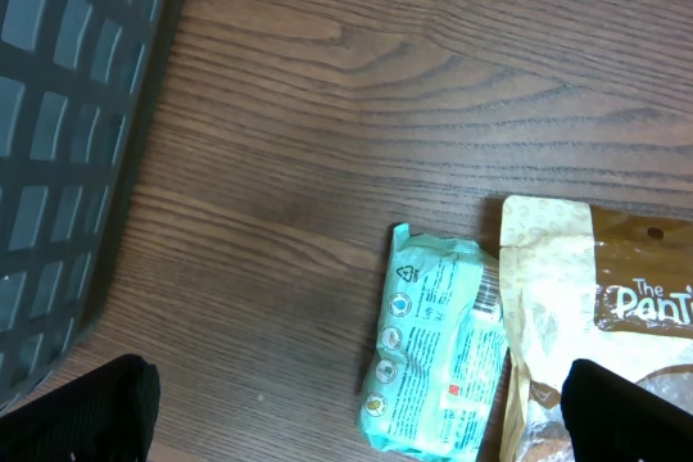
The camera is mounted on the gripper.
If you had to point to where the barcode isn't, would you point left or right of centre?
left

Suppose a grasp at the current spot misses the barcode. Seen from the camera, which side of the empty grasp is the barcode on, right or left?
right

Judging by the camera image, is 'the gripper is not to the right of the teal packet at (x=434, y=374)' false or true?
true

